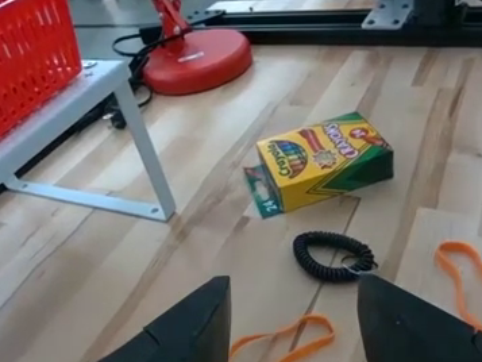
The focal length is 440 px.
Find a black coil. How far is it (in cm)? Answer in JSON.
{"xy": [315, 238], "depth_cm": 32.1}
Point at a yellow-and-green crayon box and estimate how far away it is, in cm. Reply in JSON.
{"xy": [330, 157], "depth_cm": 35.2}
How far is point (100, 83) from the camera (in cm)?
27.7
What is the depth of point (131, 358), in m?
0.064
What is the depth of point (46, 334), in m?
0.308
